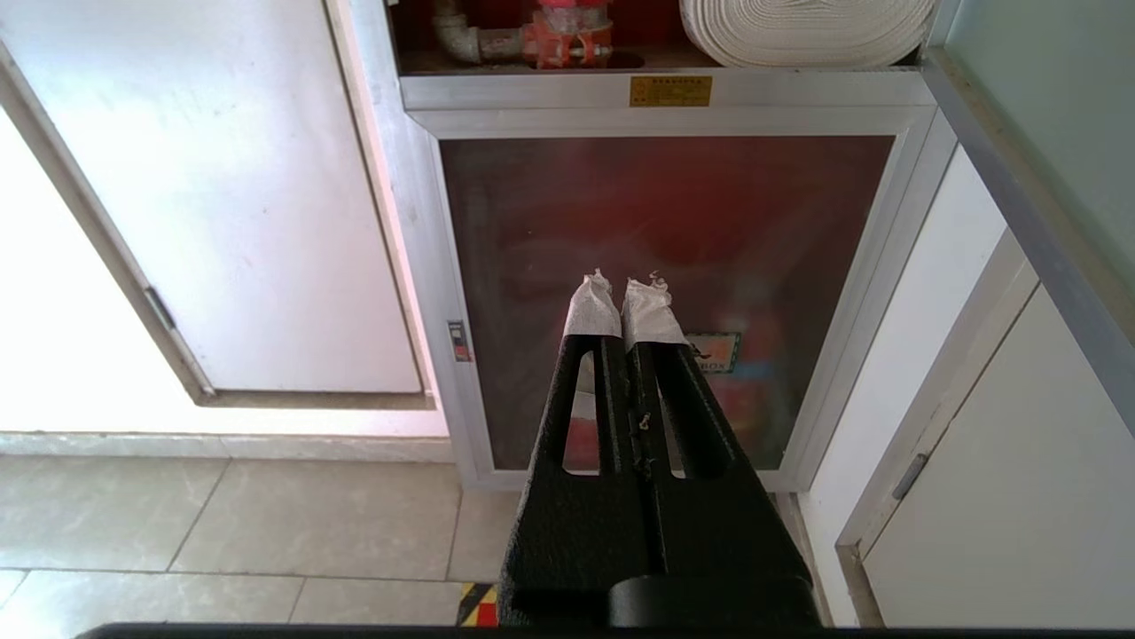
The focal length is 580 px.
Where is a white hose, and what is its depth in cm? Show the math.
Pixel: (853, 34)
Edge pixels: (687, 34), (925, 34)
Size in pixels = 925 − 687 = 238 px
Actual size ≈ 25.3 cm
Distance from the camera = focal length × actual size / size in pixels = 580 × 25.3 / 238 = 61.7 cm
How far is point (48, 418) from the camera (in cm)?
138.0
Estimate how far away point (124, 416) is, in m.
1.358
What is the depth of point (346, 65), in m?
0.847
